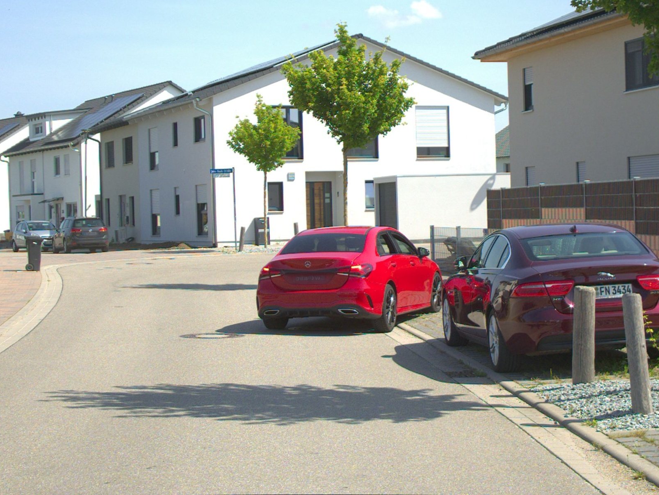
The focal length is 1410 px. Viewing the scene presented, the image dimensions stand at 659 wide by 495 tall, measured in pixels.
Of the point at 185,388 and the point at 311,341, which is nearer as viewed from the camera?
the point at 185,388

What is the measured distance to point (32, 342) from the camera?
1753cm

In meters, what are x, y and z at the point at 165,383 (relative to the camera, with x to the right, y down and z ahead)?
(-1.55, 1.28, 13.37)

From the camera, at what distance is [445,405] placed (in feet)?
38.8

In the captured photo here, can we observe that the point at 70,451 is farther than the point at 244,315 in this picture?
No

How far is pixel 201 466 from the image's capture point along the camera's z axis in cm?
884

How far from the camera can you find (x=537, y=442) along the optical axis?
978 centimetres

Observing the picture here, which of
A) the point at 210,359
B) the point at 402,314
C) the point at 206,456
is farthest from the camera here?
the point at 402,314

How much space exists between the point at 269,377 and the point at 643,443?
5143 millimetres

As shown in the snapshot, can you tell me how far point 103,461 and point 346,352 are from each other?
765 cm

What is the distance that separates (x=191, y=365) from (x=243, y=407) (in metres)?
3.40

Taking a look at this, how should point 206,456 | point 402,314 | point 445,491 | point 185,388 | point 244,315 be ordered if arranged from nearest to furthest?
point 445,491, point 206,456, point 185,388, point 402,314, point 244,315

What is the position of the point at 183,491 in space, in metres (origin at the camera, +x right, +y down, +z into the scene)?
(-0.83, 1.38, 8.04)

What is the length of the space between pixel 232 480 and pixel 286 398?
396 centimetres

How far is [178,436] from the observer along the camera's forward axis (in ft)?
33.3

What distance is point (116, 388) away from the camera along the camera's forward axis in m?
13.0

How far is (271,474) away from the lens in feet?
28.2

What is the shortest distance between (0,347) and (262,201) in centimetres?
4027

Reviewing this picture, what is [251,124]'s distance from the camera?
165ft

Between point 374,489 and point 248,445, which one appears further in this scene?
point 248,445

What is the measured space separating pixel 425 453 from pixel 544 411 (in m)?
2.31

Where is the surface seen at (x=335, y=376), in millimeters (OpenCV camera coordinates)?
(56, 1265, 13905)

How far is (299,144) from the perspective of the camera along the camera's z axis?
160ft
